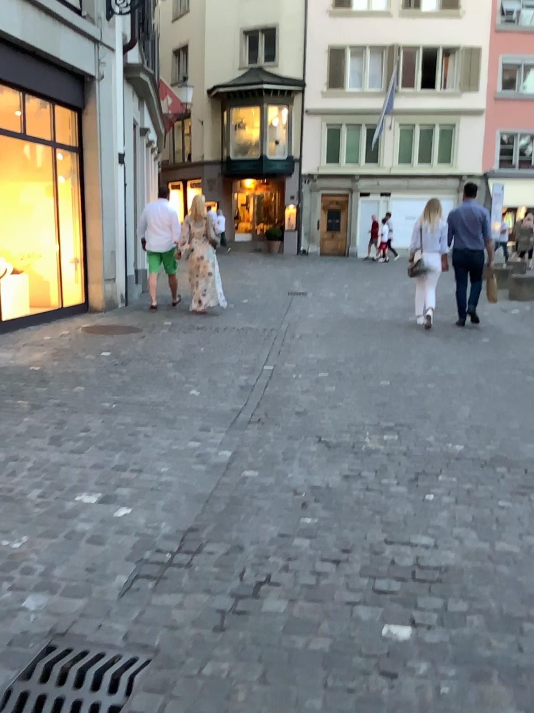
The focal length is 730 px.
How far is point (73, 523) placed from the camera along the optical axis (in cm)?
324

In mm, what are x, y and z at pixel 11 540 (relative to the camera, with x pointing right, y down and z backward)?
(-1070, 770, -3041)

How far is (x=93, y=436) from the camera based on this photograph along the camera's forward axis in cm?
445

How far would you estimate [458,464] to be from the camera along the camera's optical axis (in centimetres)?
402

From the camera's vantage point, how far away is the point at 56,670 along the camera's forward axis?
2.23m

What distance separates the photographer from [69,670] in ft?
7.33

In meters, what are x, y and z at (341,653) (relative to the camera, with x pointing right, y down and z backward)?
(0.23, 0.93, -2.27)

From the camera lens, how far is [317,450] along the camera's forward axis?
14.0 ft

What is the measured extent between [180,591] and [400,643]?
829 millimetres

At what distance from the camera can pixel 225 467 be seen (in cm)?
401

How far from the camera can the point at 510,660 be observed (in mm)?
2220

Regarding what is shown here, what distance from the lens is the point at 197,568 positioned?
9.39 feet

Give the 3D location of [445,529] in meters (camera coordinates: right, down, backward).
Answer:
(0.77, 0.76, -3.17)
